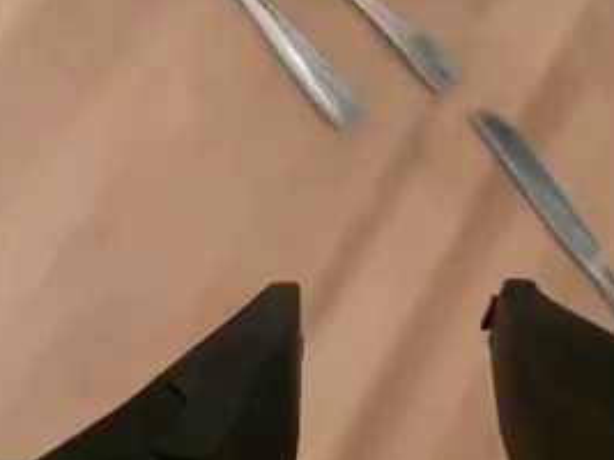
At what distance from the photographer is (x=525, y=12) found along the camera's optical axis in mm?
418

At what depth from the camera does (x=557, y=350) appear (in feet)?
0.27

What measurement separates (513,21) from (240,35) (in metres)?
0.16

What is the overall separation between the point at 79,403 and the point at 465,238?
0.20 m

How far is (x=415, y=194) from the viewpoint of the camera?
1.267 feet

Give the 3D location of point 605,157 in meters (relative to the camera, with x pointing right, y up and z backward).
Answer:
(0.172, 0.042, -0.423)

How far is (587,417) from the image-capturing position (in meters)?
0.07

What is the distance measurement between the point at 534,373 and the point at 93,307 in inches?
10.95

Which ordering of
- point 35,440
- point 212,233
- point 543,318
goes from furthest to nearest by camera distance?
point 212,233
point 35,440
point 543,318

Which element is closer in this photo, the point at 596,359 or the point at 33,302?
the point at 596,359

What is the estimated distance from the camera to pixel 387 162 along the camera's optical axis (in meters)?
0.38

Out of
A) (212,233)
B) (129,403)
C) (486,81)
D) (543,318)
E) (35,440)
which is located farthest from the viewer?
(486,81)

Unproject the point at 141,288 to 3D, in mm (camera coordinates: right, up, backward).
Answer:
(-75, -26, -342)

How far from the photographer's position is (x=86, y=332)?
0.33 metres

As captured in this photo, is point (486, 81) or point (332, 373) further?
point (486, 81)

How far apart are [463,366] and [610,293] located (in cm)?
9.9

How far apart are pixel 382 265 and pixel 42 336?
0.536 ft

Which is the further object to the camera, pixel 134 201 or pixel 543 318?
pixel 134 201

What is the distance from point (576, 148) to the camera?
1.371 ft

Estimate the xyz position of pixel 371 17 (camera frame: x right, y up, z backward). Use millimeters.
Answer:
(34, 113, -389)

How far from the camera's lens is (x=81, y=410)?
330 mm

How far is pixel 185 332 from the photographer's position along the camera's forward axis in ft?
1.14

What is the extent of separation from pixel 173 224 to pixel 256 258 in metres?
0.04
